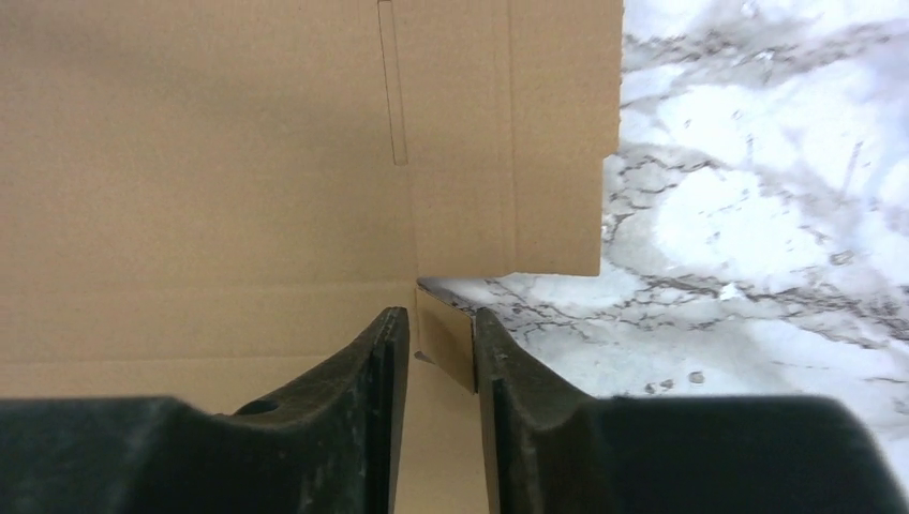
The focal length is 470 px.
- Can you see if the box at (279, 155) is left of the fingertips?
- yes
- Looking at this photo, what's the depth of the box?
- 17.6 cm
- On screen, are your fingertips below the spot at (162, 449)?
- no
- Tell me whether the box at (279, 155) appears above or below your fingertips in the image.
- above
